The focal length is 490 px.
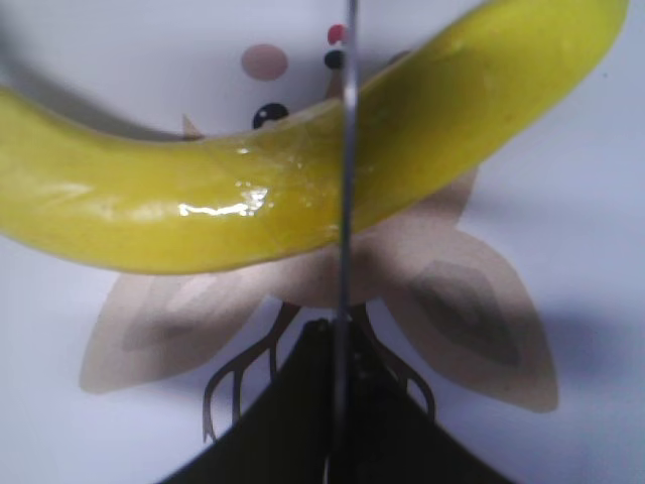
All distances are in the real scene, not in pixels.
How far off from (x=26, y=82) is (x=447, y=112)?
0.375ft

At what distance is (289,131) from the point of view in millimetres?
112

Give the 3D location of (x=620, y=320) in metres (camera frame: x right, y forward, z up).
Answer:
(0.085, 0.144, -0.027)

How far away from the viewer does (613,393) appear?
0.145m

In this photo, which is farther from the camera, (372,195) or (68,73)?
(68,73)

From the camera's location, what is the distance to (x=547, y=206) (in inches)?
5.61

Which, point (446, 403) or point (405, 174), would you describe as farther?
point (446, 403)

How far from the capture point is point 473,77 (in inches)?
4.52

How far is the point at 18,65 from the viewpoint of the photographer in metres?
0.138

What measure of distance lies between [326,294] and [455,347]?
0.040m

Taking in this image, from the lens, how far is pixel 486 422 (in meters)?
0.143

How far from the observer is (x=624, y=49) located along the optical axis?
0.468ft

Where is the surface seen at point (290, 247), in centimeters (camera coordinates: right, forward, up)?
(-0.8, 11.5, -0.5)

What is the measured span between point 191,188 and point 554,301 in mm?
106

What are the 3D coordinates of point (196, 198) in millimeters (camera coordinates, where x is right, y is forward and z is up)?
(-28, 107, 6)

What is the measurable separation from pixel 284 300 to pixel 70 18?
9.8 cm

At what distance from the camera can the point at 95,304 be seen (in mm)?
139

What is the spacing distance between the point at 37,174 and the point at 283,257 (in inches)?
2.21

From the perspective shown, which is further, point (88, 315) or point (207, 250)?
point (88, 315)

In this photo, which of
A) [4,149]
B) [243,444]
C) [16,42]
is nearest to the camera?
[243,444]

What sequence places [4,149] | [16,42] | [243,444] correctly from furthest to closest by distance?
[16,42] > [4,149] > [243,444]

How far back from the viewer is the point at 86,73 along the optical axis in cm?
13.8

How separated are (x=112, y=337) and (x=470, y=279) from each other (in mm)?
102
